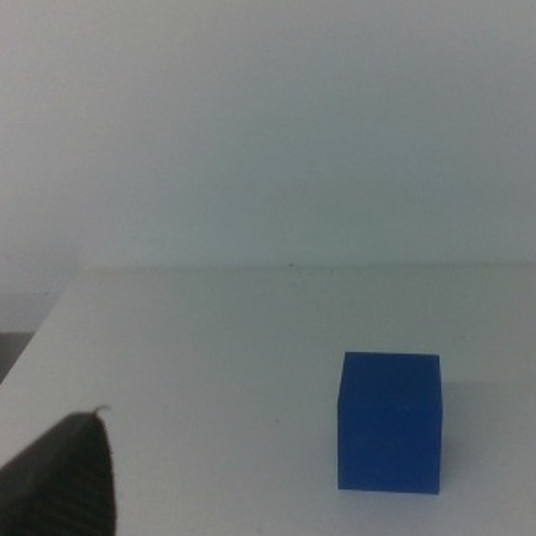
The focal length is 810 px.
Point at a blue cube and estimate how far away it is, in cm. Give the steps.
Position in the image: (392, 381)
Opposite edges: (387, 490), (392, 354)
Size in the image = √((392 - 387)² + (490 - 354)²) = 136 px
Physical size ≈ 6.7 cm
Depth = focal length · physical size / size in the image = 810 · 6.7 / 136 = 39.9 cm
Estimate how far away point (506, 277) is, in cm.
62.6
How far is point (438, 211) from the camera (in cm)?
62.8
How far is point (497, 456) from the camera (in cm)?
43.0
